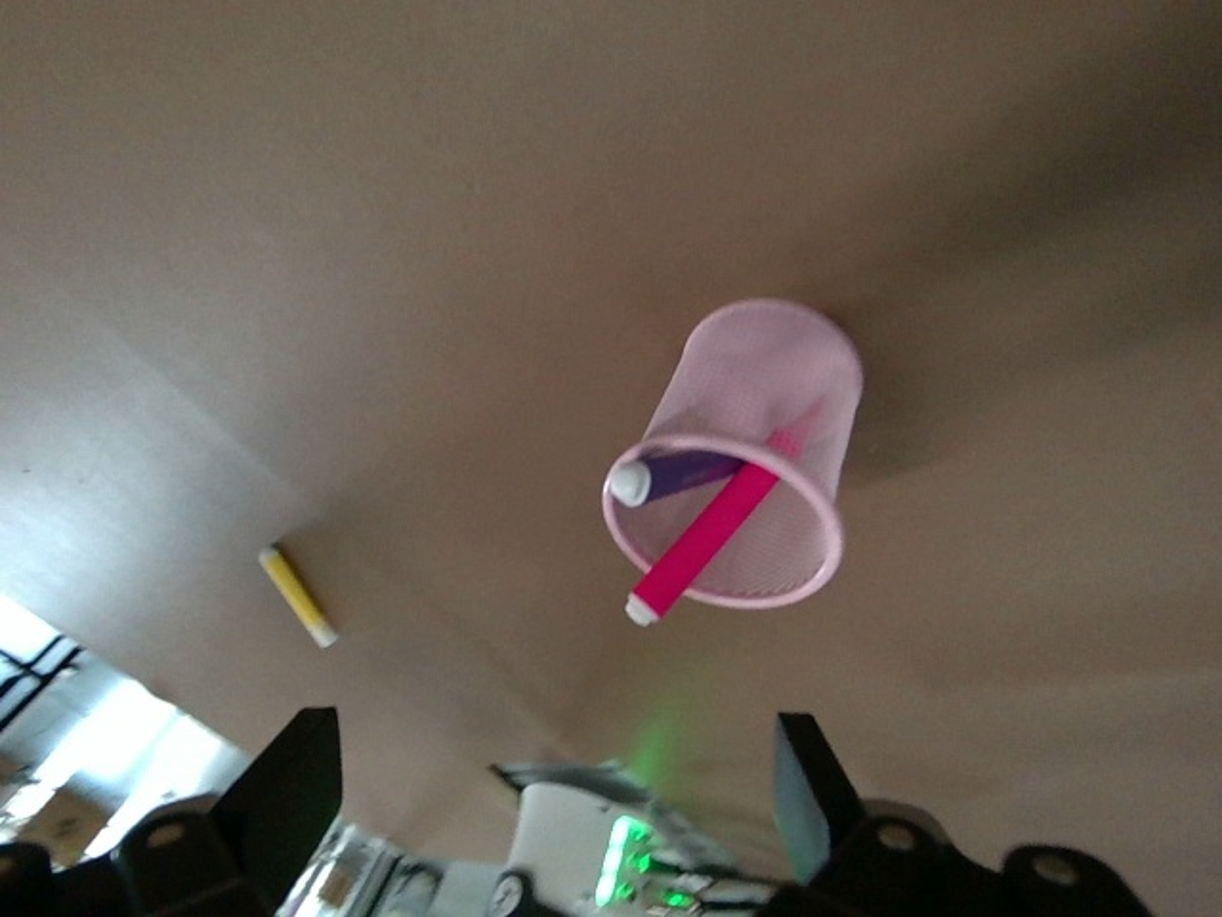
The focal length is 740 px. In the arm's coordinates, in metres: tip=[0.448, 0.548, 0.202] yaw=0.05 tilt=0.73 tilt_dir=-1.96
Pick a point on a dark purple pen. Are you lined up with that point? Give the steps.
Dark purple pen: pixel (673, 474)
Going straight down, the gripper lands at: (759, 279)
Gap right in the picture ≈ -0.005 m
Gap up in the picture ≈ -0.016 m
Picture right, in the arm's axes = (cos(yaw), sin(yaw)) = (cos(0.05), sin(0.05)) = (0.999, 0.050)
Picture up, in the arm's axes = (-sin(yaw), cos(yaw)) = (-0.050, 0.999)
Move = gap right * picture right + gap up * picture up = -0.005 * (0.999, 0.050) + (-0.016) * (-0.050, 0.999) = (-0.004, -0.016) m
Goal = tip + move = (0.448, 0.548) + (-0.004, -0.016) = (0.444, 0.532) m
Distance to move = sqrt((-0.004)^2 + (-0.016)^2) = 0.016 m
Lined up (within 0.02 m)? 0.016 < 0.02, so yes
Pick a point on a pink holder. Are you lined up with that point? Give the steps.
Pink holder: pixel (764, 373)
Going straight down, the gripper lands at: (759, 279)
Gap right in the picture ≈ 0.013 m
Gap up in the picture ≈ -0.017 m
Picture right, in the arm's axes = (cos(yaw), sin(yaw)) = (cos(0.05), sin(0.05)) = (0.999, 0.050)
Picture up, in the arm's axes = (-sin(yaw), cos(yaw)) = (-0.050, 0.999)
Move = gap right * picture right + gap up * picture up = 0.013 * (0.999, 0.050) + (-0.017) * (-0.050, 0.999) = (0.014, -0.016) m
Goal = tip + move = (0.448, 0.548) + (0.014, -0.016) = (0.462, 0.532) m
Distance to move = sqrt(0.014^2 + (-0.016)^2) = 0.021 m
Lined up (within 0.02 m)? 0.021 >= 0.02, so no
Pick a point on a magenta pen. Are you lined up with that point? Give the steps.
Magenta pen: pixel (713, 537)
Going straight down, the gripper lands at: (759, 279)
Gap right in the picture ≈ 0.012 m, ignoring height (the point only appears left of the landing spot because of the viewpoint)
Gap up in the picture ≈ -0.040 m
Picture right, in the arm's axes = (cos(yaw), sin(yaw)) = (cos(0.05), sin(0.05)) = (0.999, 0.050)
Picture up, in the arm's axes = (-sin(yaw), cos(yaw)) = (-0.050, 0.999)
Move = gap right * picture right + gap up * picture up = 0.012 * (0.999, 0.050) + (-0.040) * (-0.050, 0.999) = (0.014, -0.039) m
Goal = tip + move = (0.448, 0.548) + (0.014, -0.039) = (0.462, 0.509) m
Distance to move = sqrt(0.014^2 + (-0.039)^2) = 0.041 m
Lined up (within 0.02 m)? 0.041 >= 0.02, so no
